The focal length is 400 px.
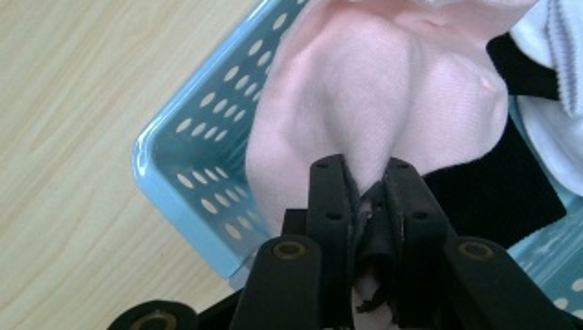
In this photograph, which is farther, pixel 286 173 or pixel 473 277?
pixel 286 173

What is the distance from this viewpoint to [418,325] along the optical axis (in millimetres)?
80

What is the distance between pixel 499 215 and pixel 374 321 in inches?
6.03

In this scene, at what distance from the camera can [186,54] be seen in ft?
0.813

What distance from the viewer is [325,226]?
3.07 inches

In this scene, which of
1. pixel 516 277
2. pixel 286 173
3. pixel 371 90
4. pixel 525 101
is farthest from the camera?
pixel 525 101

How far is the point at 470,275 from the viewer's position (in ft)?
0.210

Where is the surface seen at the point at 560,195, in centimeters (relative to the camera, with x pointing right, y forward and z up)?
(15.5, 21.6, -1.7)

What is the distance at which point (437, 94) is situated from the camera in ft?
0.408

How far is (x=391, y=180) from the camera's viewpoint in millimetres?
96

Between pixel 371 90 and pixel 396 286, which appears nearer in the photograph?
pixel 396 286

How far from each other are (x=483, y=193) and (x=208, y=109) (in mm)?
153

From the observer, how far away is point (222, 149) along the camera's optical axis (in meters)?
0.236

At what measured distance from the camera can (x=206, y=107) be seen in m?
0.179

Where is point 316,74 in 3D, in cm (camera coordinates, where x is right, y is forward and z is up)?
(0.8, 12.6, 2.9)

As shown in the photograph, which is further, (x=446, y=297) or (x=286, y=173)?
(x=286, y=173)

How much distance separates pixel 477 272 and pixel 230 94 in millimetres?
147

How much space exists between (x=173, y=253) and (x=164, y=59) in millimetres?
119

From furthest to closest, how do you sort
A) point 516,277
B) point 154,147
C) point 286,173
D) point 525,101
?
point 525,101
point 154,147
point 286,173
point 516,277

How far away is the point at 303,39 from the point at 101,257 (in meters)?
0.202

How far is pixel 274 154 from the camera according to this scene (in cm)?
13.4

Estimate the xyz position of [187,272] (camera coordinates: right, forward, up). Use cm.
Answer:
(-6.3, 25.0, -6.6)

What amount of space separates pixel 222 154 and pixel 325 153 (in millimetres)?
125
